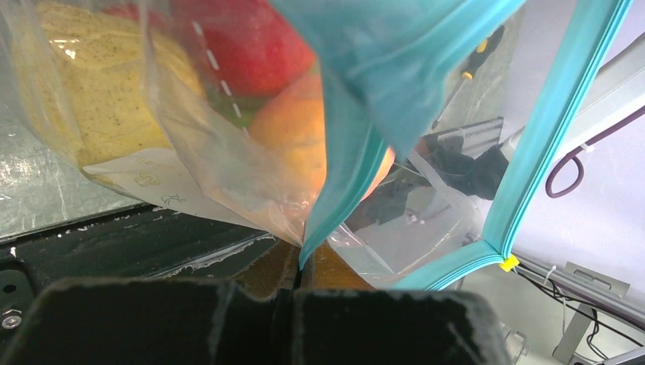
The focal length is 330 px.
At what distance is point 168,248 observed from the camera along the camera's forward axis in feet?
0.949

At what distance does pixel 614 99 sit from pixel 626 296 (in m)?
0.503

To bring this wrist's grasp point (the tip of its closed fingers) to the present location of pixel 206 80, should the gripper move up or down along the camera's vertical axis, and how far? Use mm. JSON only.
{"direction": "up", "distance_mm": 81}

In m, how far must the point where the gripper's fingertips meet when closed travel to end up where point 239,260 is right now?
0.220

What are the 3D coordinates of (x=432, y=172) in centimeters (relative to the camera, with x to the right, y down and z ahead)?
(16.7, -1.9, 49.4)

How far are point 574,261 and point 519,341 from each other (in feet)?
0.714

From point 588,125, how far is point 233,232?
396 millimetres

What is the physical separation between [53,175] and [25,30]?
8.9cm

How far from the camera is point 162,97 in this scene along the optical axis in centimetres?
19.5

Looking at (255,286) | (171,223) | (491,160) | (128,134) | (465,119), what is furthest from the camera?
(465,119)

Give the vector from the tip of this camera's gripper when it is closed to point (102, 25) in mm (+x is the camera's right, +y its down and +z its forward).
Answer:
(-123, -111, 42)

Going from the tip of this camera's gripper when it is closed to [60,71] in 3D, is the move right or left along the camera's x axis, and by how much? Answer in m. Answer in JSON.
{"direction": "left", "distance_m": 0.147}

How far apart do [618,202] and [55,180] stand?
809 millimetres

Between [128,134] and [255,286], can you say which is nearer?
[255,286]

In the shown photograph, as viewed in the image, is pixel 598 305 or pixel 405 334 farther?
pixel 598 305

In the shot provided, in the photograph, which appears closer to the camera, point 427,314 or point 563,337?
point 427,314

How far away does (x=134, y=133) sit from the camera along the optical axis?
207 mm

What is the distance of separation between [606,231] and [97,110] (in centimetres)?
80.2

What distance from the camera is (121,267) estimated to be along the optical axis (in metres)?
0.266

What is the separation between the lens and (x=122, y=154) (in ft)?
0.686

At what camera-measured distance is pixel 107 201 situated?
245 mm

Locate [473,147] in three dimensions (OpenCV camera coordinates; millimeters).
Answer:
(305, -75, 656)

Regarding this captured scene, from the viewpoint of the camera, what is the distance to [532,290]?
74.3 cm

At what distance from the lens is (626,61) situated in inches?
12.76

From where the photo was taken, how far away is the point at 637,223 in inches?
22.67

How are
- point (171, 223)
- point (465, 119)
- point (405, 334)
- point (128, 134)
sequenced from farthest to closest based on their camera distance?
1. point (465, 119)
2. point (171, 223)
3. point (128, 134)
4. point (405, 334)

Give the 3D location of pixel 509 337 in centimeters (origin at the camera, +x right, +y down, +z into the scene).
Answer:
(42.7, 34.8, 74.0)
